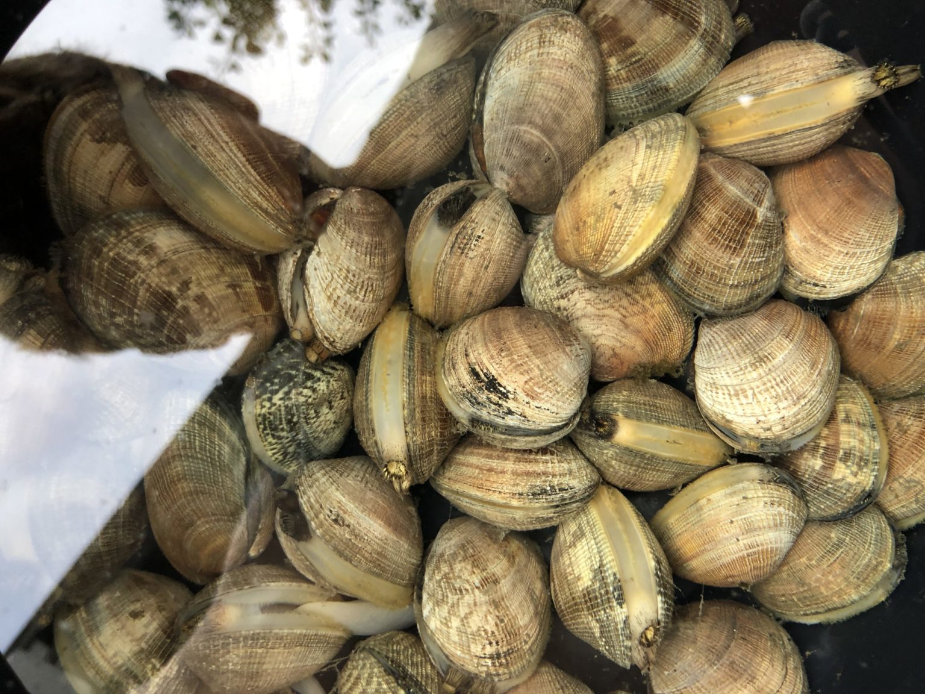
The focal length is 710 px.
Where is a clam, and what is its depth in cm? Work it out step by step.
Pixel: (787, 100)
Endpoints: (695, 124), (916, 67)
Size in pixels = sqrt((916 - 695)^2 + (124 - 67)^2) = 228 px
Real size: about 5.0 cm
Distance = focal length * real size / size in pixels = 710 * 5.0 / 228 = 15.6 cm
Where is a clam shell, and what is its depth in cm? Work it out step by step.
Pixel: (538, 109)
Endpoints: (518, 203), (559, 9)
Size in pixels = sqrt((559 - 518)^2 + (203 - 9)^2) = 198 px
Real size: about 4.4 cm
Distance = focal length * real size / size in pixels = 710 * 4.4 / 198 = 15.8 cm
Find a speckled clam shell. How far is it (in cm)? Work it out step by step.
Pixel: (169, 287)
Endpoints: (67, 259), (280, 318)
Size in pixels = sqrt((280 - 67)^2 + (318 - 259)^2) = 221 px
Real size: about 4.9 cm
Distance = focal length * real size / size in pixels = 710 * 4.9 / 221 = 15.7 cm
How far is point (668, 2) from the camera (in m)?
0.158
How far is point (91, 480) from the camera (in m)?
0.163
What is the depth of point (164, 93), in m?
0.155
